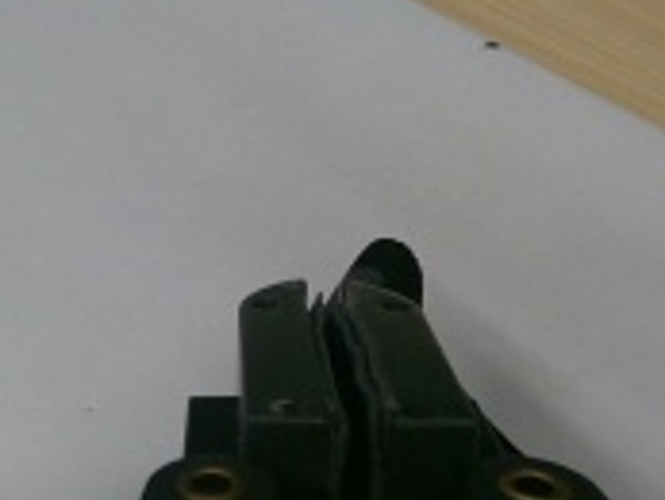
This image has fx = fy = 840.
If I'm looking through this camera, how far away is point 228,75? 20.6 centimeters
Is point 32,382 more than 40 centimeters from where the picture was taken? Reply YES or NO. NO
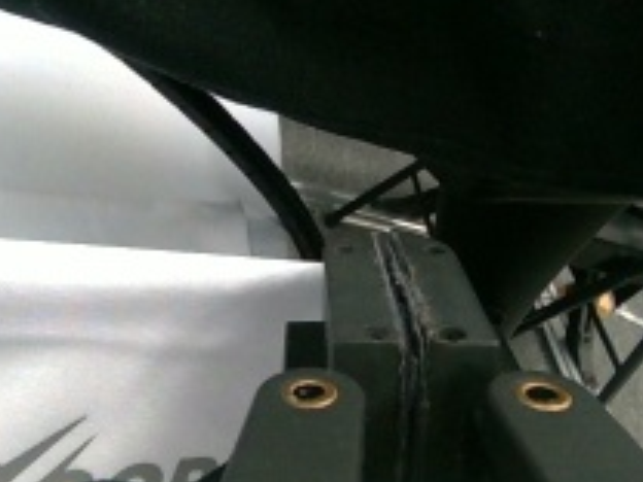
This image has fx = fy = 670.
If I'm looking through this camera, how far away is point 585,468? 6.1 centimeters
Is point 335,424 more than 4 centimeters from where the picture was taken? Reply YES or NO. YES
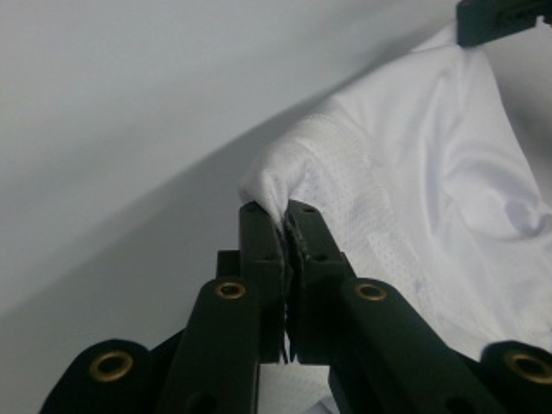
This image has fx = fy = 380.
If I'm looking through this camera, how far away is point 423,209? 20.5 centimeters
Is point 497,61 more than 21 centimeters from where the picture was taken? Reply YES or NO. YES
